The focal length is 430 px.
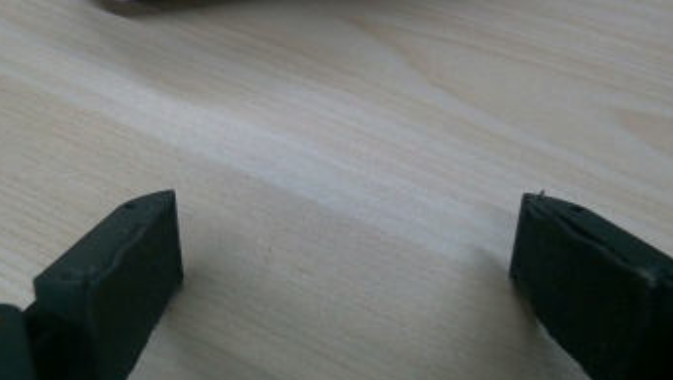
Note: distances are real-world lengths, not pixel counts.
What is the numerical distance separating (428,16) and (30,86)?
13.5 centimetres

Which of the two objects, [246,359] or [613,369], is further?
[246,359]

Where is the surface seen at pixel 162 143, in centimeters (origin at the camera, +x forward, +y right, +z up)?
(12.0, -5.0, 1.4)

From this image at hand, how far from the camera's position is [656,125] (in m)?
0.133

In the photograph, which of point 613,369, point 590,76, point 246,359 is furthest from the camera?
point 590,76

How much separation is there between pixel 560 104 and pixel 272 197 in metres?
0.094

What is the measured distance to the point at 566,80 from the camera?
14.0 cm

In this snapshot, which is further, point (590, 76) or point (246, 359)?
point (590, 76)

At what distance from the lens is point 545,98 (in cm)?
13.6

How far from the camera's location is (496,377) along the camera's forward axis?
0.096m

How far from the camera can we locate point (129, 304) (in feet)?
0.216

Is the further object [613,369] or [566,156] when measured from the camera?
[566,156]

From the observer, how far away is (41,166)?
11.4 centimetres

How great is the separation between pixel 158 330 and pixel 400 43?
0.114 metres

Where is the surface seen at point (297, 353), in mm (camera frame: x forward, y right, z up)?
(95, -9, -37)

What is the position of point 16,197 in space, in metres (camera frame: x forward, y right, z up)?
(0.109, -0.087, -0.002)

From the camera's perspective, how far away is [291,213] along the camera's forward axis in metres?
0.112

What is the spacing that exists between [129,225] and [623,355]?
0.080 m

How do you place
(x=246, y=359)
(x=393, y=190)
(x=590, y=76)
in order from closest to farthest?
(x=246, y=359), (x=393, y=190), (x=590, y=76)

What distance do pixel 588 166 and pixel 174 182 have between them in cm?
11.6

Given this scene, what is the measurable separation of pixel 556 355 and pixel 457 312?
23 mm

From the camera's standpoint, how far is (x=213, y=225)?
109mm

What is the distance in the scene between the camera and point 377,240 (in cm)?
11.0
